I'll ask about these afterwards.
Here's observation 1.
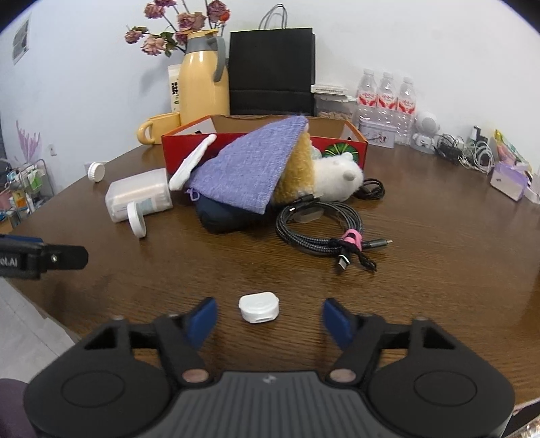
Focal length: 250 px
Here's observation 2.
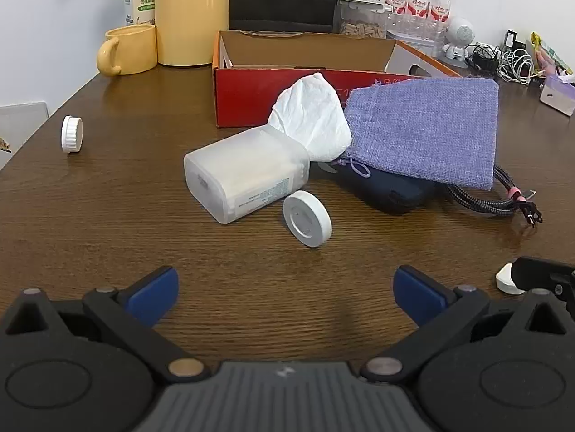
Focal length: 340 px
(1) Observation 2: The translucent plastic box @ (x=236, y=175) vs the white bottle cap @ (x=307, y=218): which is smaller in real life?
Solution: The white bottle cap
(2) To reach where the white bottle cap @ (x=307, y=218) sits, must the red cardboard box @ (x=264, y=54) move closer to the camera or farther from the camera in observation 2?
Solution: Closer
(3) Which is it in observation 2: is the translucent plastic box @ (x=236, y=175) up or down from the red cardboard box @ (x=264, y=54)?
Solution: Down
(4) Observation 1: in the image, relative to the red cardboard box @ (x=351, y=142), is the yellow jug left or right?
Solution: Left
